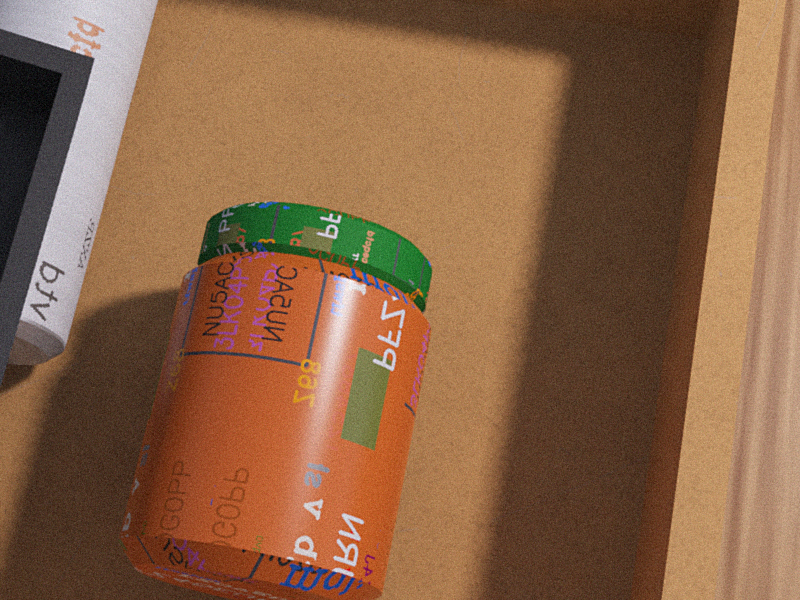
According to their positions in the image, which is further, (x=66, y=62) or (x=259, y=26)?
(x=259, y=26)

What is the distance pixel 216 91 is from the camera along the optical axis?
0.501m

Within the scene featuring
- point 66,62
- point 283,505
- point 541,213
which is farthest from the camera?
point 541,213

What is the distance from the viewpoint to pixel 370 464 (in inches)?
15.69

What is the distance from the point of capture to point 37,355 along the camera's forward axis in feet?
1.474

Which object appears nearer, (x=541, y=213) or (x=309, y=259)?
(x=309, y=259)

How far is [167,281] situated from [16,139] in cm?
7.1

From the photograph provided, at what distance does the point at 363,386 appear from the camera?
1.311 feet

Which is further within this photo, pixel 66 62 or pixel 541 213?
pixel 541 213

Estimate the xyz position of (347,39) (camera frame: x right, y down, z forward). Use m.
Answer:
(-0.018, -0.088, 0.506)

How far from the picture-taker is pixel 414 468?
18.06 inches

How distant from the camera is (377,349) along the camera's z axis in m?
0.404

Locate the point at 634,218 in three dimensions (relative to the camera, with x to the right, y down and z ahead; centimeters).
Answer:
(7.5, -2.6, 48.3)

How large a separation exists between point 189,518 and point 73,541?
0.085 meters

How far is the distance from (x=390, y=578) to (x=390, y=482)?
0.177ft

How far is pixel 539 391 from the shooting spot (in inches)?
18.34

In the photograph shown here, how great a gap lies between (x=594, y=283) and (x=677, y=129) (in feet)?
0.200

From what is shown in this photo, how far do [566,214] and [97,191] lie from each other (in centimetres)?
14.8

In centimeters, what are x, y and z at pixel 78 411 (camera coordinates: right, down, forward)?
(-10.0, 3.5, 46.7)

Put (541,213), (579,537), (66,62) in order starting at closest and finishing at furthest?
(66,62) < (579,537) < (541,213)

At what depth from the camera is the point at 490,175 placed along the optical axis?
48.9 cm

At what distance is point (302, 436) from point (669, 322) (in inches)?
5.42

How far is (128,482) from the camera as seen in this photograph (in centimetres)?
45.9
